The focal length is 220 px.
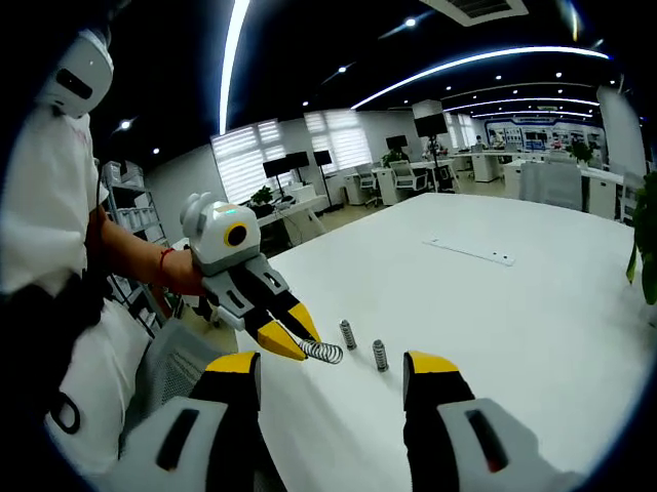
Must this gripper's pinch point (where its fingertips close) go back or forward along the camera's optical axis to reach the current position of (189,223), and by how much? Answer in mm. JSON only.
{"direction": "forward", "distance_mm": 56}

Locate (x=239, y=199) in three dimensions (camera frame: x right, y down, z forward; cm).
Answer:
(-205.8, -119.8, 433.2)

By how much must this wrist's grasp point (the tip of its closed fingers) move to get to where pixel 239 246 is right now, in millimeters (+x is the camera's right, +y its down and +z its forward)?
(-104, -70, 91)

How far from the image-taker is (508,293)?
31.1 cm

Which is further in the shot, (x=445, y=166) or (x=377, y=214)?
(x=445, y=166)

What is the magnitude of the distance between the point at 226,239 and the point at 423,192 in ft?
13.74

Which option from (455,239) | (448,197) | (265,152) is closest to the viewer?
(455,239)

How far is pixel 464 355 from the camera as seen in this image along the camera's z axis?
0.25 metres

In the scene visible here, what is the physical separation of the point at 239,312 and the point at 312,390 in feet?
0.59

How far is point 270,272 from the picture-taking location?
0.805 ft

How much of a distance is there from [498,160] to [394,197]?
11.937ft

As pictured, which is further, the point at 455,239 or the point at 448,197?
the point at 448,197

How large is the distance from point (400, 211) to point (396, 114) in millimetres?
6451

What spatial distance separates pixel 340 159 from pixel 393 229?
16.310 feet

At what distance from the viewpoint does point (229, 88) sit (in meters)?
1.99

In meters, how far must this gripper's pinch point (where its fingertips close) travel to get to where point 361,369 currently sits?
0.20

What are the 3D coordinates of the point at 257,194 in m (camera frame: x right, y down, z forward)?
(-1.194, -0.935, 3.150)

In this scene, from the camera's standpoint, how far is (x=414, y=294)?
16.46 inches

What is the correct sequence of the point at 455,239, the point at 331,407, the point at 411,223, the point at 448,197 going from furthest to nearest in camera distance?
the point at 448,197
the point at 411,223
the point at 455,239
the point at 331,407

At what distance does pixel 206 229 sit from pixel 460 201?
1.07 meters

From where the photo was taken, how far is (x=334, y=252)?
752 millimetres

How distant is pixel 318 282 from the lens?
582mm

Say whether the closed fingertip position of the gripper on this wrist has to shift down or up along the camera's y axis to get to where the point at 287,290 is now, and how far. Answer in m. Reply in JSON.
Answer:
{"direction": "up", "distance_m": 0.021}

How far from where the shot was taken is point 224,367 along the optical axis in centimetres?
7.9

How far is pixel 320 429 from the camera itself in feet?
0.68

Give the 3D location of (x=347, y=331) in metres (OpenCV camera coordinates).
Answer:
(0.022, 0.120, 0.318)

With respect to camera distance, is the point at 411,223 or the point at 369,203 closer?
the point at 411,223
